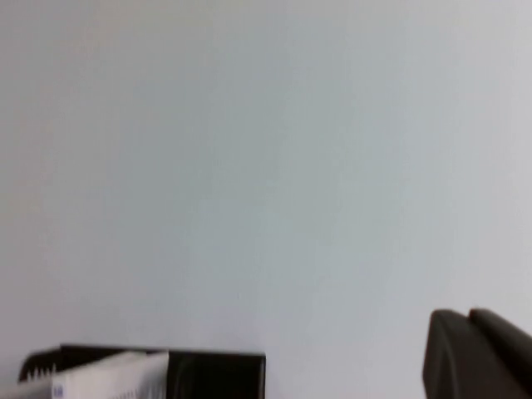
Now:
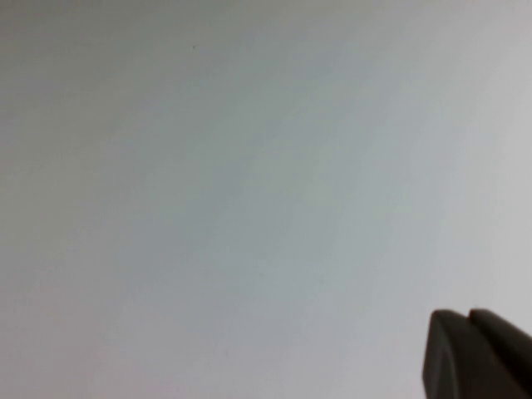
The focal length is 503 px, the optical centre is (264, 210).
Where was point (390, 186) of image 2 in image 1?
out of view
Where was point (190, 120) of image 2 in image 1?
out of view
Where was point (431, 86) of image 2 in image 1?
out of view
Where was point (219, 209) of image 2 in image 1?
out of view
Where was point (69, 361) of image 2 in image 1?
out of view
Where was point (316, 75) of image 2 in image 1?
out of view
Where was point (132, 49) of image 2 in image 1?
out of view
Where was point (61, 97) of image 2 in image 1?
out of view
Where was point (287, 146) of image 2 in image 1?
out of view
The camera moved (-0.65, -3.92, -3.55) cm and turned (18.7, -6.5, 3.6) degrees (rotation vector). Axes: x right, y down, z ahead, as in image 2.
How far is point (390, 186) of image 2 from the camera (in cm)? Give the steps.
Same point in image 1: out of view, so can't triangulate
Estimated depth ≈ 45.4 cm
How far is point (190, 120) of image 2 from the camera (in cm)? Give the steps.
Same point in image 1: out of view, so can't triangulate
Estimated depth ≈ 45.6 cm
